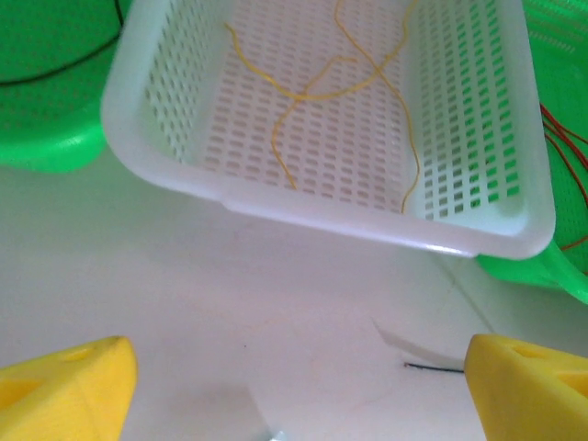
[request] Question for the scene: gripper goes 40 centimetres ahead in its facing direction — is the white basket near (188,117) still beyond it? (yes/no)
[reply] no
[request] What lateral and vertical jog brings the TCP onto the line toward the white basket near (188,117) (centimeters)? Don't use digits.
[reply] eight centimetres to the left / three centimetres up
